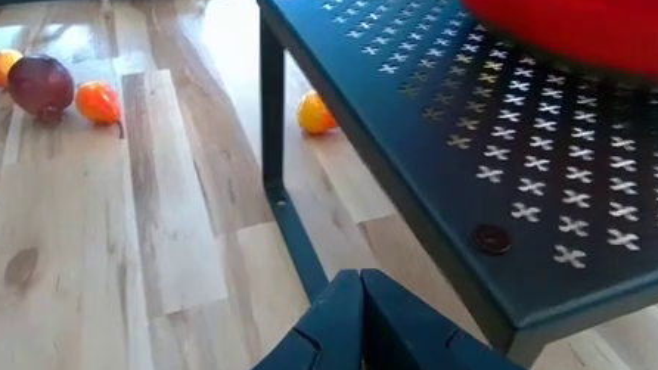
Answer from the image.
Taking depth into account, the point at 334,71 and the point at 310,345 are 5.0 inches apart.
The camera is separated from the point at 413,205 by 5.0 inches.
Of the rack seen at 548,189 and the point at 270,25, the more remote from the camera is the point at 270,25.
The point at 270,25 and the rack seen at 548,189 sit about 6.1 inches from each other.
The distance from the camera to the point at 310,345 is 2.7 inches.
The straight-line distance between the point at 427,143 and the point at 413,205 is 1.0 inches.
